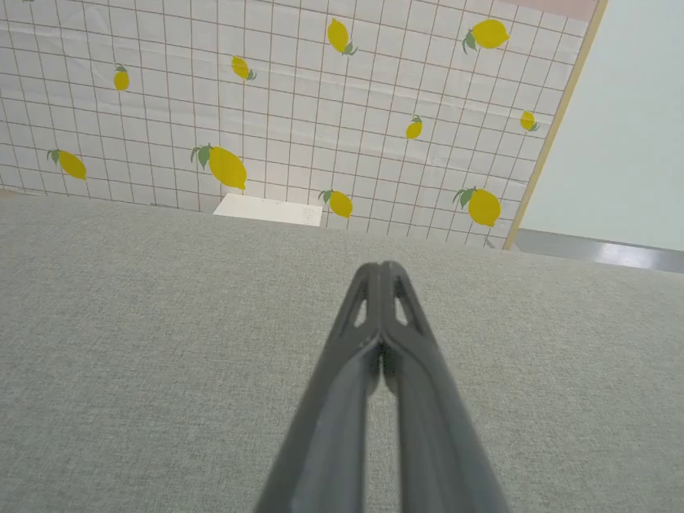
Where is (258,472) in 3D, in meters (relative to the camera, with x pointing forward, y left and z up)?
(0.189, 0.039, -0.101)

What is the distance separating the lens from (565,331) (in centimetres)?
30.4

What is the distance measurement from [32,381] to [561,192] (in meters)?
1.181

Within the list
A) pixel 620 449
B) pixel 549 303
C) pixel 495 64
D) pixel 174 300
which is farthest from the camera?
pixel 495 64

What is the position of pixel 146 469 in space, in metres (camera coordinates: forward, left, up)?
(0.184, 0.088, -0.096)

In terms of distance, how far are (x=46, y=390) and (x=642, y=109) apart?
1.250 m

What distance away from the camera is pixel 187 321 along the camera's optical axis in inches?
10.44

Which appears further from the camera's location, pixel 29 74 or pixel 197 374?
pixel 29 74

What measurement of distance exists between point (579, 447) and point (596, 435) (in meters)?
0.017

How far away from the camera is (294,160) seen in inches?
34.29

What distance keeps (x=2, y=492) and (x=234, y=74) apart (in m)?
0.767

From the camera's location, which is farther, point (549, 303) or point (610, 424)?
point (549, 303)

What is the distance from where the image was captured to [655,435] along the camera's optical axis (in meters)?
0.229

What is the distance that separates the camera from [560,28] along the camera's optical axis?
0.709 metres

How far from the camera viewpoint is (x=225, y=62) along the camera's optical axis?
2.514 feet

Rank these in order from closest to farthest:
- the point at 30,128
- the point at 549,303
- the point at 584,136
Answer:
the point at 549,303, the point at 30,128, the point at 584,136

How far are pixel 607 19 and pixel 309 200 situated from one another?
0.799 meters

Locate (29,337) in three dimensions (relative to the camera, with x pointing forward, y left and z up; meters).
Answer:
(0.239, 0.183, -0.047)

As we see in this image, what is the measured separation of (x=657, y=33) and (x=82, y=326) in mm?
1213

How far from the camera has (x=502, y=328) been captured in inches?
11.67

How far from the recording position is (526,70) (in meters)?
0.751

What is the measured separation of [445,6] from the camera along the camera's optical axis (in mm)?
700

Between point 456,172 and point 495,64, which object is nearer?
point 495,64
